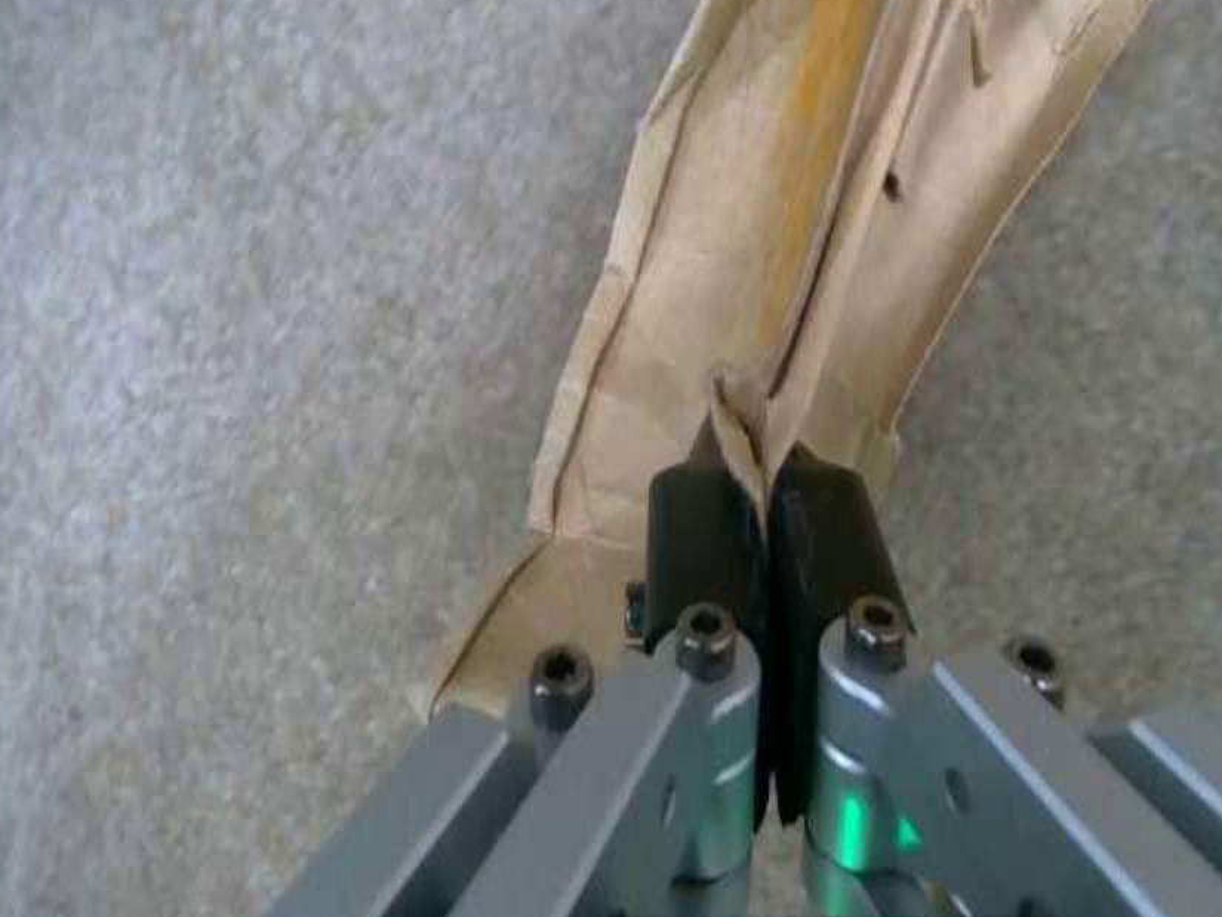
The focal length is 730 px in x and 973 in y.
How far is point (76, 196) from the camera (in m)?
0.198
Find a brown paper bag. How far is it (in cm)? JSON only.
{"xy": [876, 83], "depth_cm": 13.7}
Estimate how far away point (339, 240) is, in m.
0.185
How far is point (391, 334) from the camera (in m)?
0.183
